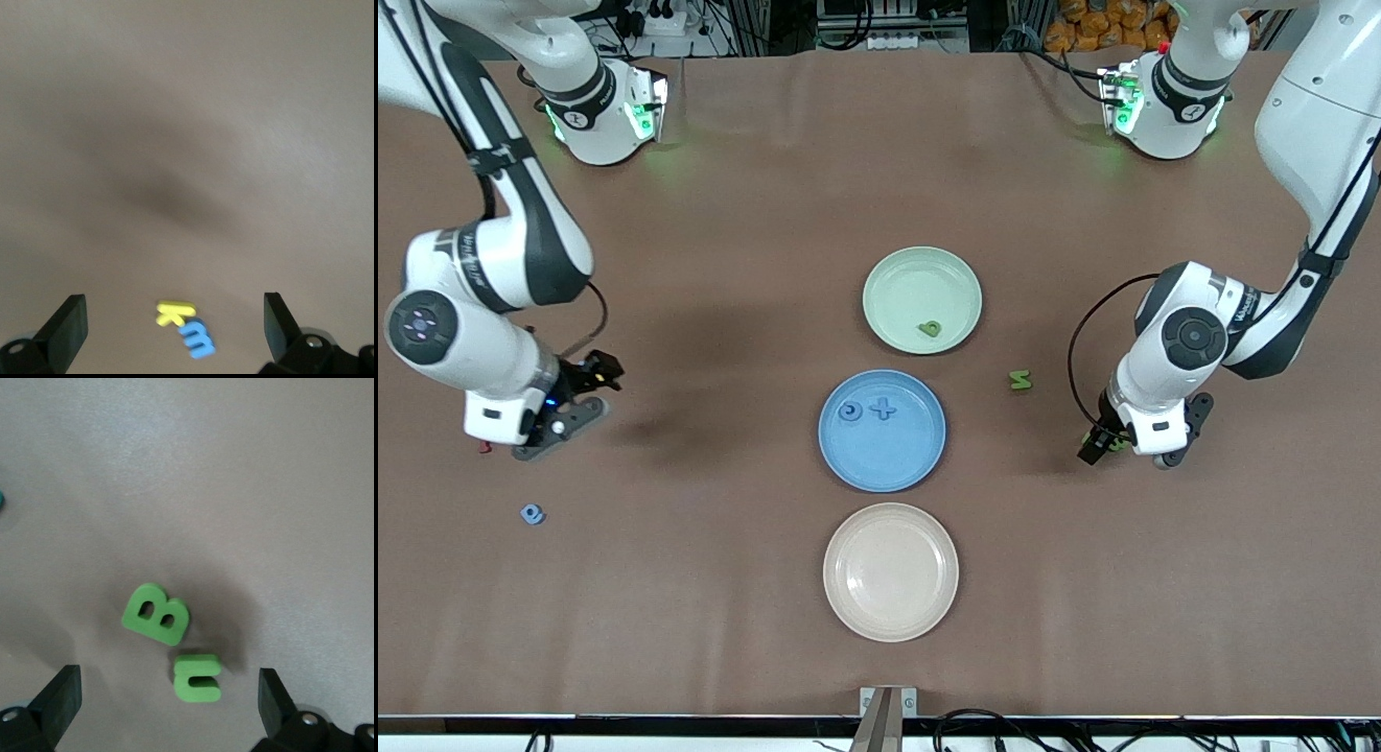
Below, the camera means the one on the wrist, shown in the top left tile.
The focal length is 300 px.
Question: Is the yellow letter near (174, 312) inside 9 centimetres of the manipulator's finger tips?
Answer: no

